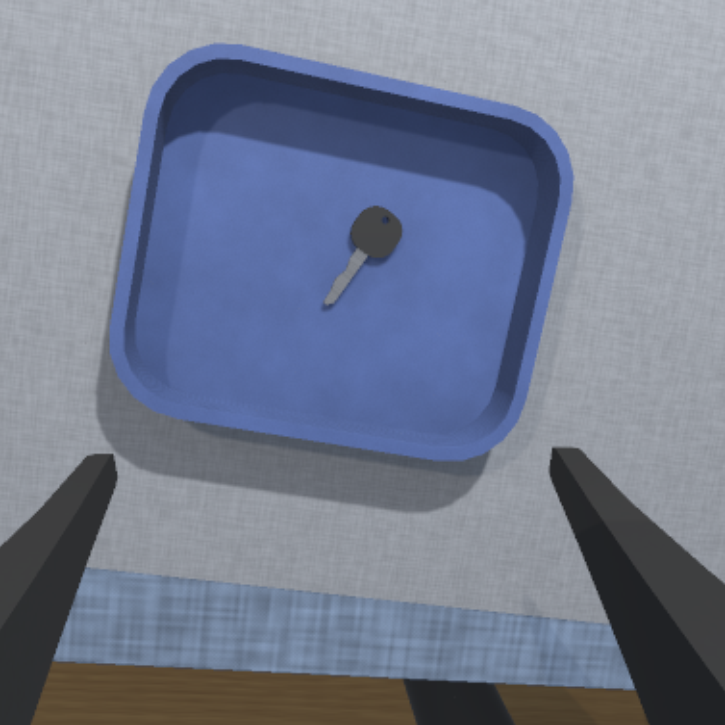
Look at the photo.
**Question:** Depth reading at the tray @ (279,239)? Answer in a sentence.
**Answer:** Looking through the camera, the tray @ (279,239) is about 320 mm away.

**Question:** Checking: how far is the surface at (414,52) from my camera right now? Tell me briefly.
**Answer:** The surface at (414,52) sits 316 mm from the camera.

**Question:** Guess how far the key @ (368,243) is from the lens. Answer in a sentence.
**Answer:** In camera coordinates, the key @ (368,243) has a depth of 323 mm.

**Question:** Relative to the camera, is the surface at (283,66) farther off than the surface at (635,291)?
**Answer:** No

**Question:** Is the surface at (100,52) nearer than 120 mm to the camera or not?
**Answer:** No

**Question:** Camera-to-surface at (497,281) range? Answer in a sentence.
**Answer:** The camera is separated from the surface at (497,281) by 341 mm.

